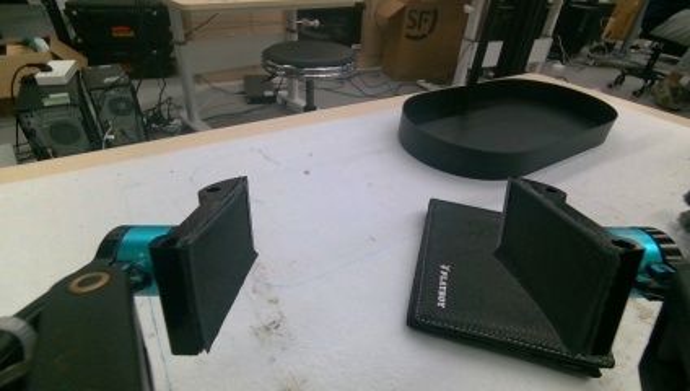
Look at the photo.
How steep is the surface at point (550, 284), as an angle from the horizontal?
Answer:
89 deg
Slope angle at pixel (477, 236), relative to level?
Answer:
3 deg
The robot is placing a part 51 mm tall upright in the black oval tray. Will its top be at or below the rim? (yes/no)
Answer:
no
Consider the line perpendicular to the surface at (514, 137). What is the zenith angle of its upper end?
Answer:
1 deg
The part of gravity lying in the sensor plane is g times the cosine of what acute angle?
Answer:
34 deg
